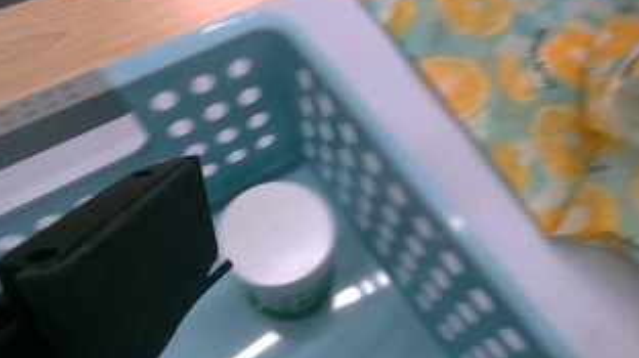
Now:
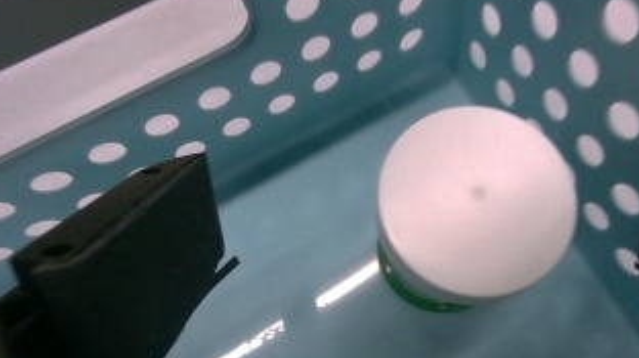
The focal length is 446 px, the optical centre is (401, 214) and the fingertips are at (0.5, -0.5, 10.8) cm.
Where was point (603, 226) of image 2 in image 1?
[385, 252]
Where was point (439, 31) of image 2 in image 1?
[285, 135]
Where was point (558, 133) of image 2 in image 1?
[346, 195]
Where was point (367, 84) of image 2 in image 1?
[241, 170]
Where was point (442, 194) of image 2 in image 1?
[256, 233]
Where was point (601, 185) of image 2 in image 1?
[374, 224]
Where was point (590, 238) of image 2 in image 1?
[385, 264]
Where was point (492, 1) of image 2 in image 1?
[301, 120]
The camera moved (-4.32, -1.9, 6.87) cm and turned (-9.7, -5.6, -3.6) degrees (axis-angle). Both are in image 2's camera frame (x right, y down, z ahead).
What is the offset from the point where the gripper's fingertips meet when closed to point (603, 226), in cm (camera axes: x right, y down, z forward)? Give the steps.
In image 1: (385, 252)
Lens distortion: small
Without the rotation = (385, 252) rotated by (9.7, 5.6, 3.6) degrees = (429, 177)
Shift in x = 429 - 603 = -174 px
Pixels from centre = 429 - 401 = 28 px
Depth = (focal length × move right - pixels from centre × move ahead) / shift = (446 × (-4.32) - 28 × 6.87) / (-174) = (-1926.72 - 192.36) / (-174) = -2119.08 / (-174) = 12.2 cm
Right of the camera = (x - centre x) × depth / focal length = (603 - 401) × 12.2 / 446 = 5.5 cm
Down from the camera = (y - centre y) × depth / focal length = (226 - 214) × 12.2 / 446 = 0.3 cm
Offset = (right, down, depth) - fingertips = (5.5, 0.3, 12.2) - (0.5, -0.5, 10.8) = (5.0, 0.8, 1.4) cm
Between the fingers? no
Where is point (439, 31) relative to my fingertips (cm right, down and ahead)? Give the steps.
In image 1: (285, 135)
Lens distortion: small
Without the rotation = (285, 135) rotated by (9.7, 5.6, 3.6) degrees = (334, 50)
Shift in x = 334 - 439 = -105 px
Pixels from centre = 334 - 401 = -67 px
Depth = (focal length × move right - pixels from centre × move ahead) / shift = (446 × (-4.32) - (-67) × 6.87) / (-105) = (-1926.72 - (-460.29)) / (-105) = -1466.43 / (-105) = 14.0 cm
Right of the camera = (x - centre x) × depth / focal length = (439 - 401) × 14.0 / 446 = 1.2 cm
Down from the camera = (y - centre y) × depth / focal length = (31 - 214) × 14.0 / 446 = -5.7 cm
Offset = (right, down, depth) - fingertips = (1.2, -5.7, 14.0) - (0.5, -0.5, 10.8) = (0.7, -5.2, 3.2) cm
Between the fingers? no
